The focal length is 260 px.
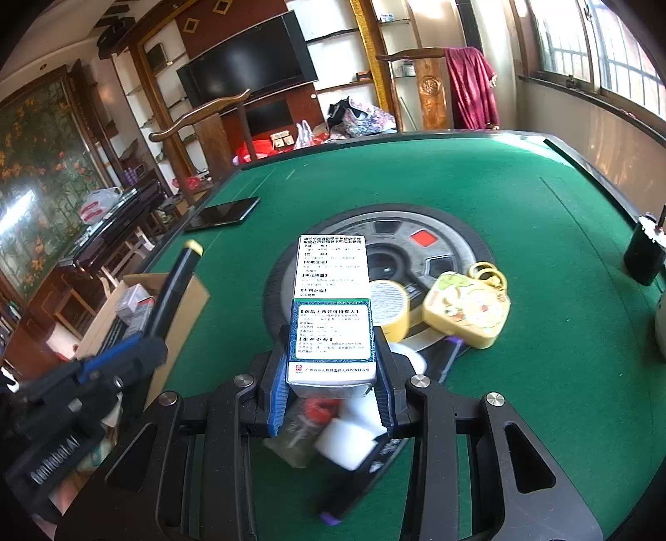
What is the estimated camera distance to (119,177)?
2.270 meters

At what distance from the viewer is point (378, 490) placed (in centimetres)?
10.9

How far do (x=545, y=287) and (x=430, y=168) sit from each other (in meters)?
0.267

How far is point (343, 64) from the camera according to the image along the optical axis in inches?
60.56

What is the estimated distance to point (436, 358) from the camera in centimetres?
16.1

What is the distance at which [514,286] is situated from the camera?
18.0 centimetres

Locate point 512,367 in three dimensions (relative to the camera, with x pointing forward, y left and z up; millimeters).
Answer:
(136, -128, -67)

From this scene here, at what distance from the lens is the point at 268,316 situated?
235 mm

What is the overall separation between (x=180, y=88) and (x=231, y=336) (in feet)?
9.242

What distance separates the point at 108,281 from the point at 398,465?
2403 millimetres

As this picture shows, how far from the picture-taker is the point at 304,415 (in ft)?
0.484

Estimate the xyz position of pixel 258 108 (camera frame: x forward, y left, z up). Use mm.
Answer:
(1913, 633, 1470)

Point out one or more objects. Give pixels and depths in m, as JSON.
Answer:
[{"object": "white printed medicine carton", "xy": [333, 308], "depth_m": 0.105}]

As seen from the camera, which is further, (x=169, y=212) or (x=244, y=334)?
(x=169, y=212)

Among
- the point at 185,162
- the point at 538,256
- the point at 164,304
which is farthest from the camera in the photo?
the point at 185,162

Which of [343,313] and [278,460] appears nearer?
[343,313]

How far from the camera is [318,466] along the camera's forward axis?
0.130 m

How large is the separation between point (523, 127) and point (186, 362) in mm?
2107
